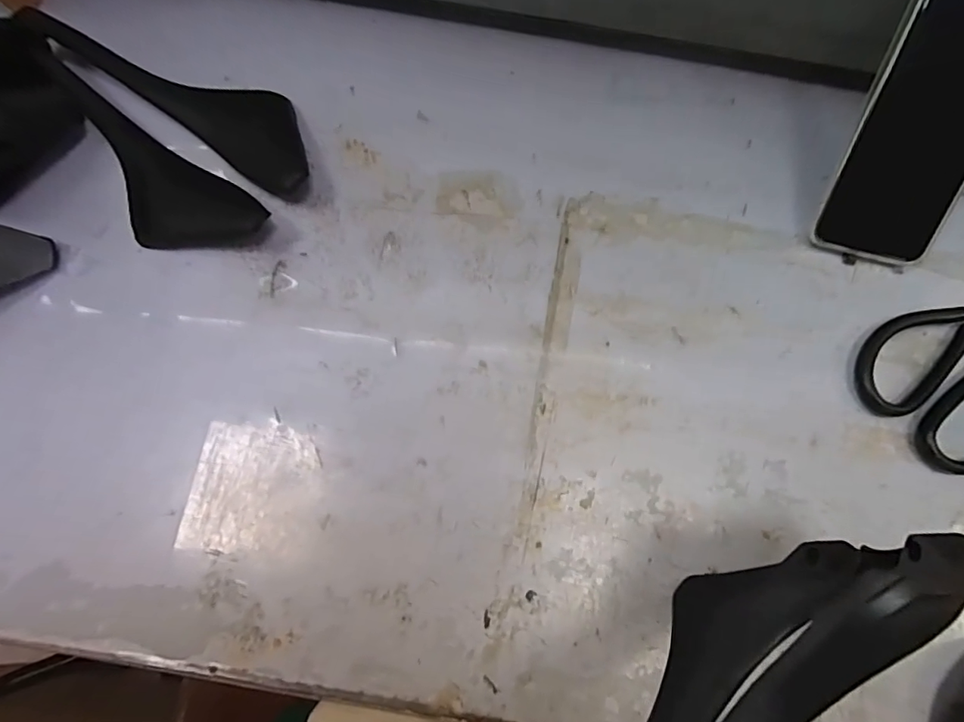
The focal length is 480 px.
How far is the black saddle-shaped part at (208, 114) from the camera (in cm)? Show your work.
Endpoints: (27, 8), (298, 194)
True size ≈ 23.0 cm
Size in pixels = √((298 - 27)² + (194 - 8)²) = 329 px
Distance = focal length · true size / size in pixels = 480 · 23.0 / 329 = 33.6 cm
